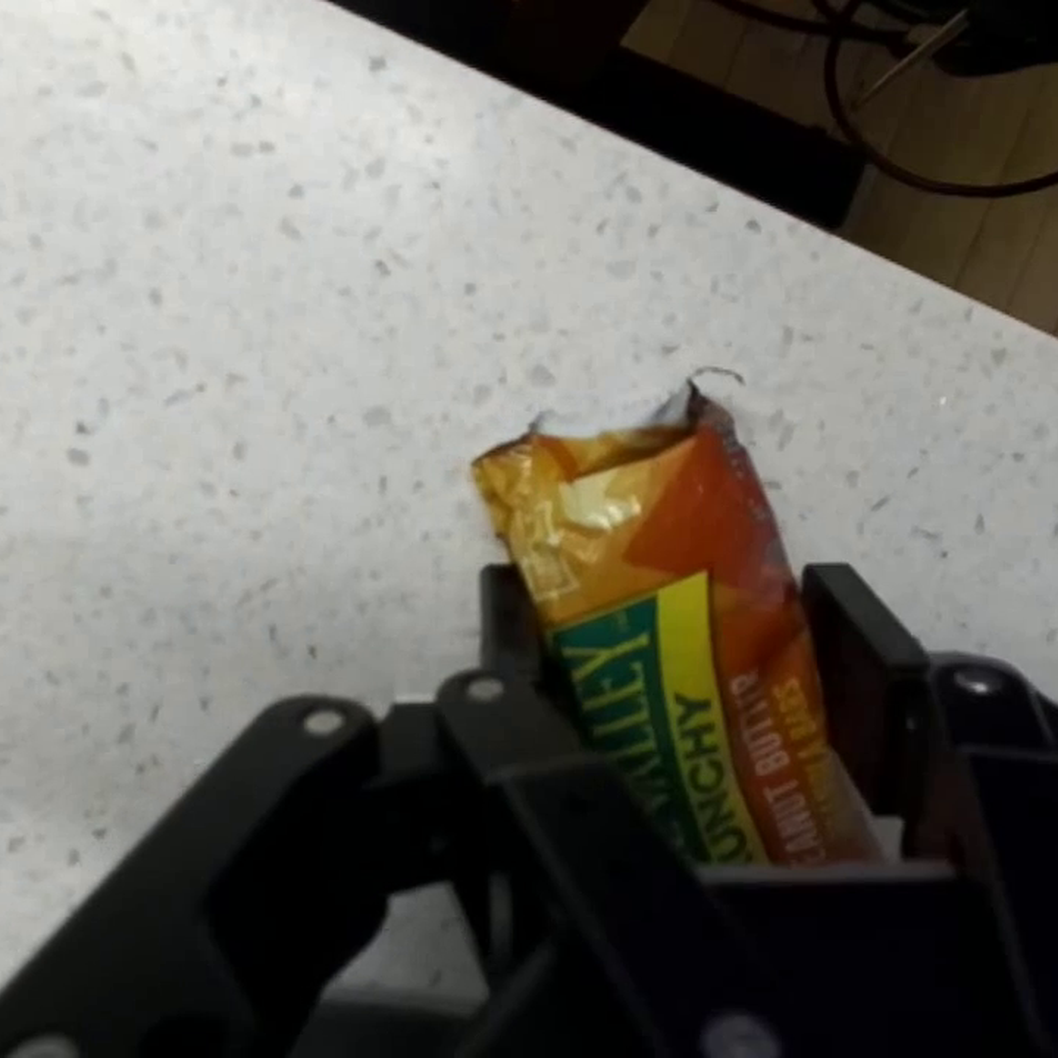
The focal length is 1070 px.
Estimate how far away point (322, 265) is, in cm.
16.7
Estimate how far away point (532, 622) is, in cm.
15.3
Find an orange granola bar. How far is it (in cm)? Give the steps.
Pixel: (669, 619)
Endpoints: (571, 691), (801, 603)
Size in pixels = √((801 - 571)² + (691 - 603)²) = 246 px
Actual size ≈ 3.6 cm
Distance from the camera = focal length · actual size / size in pixels = 1070 · 3.6 / 246 = 15.7 cm
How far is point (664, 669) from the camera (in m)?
0.15
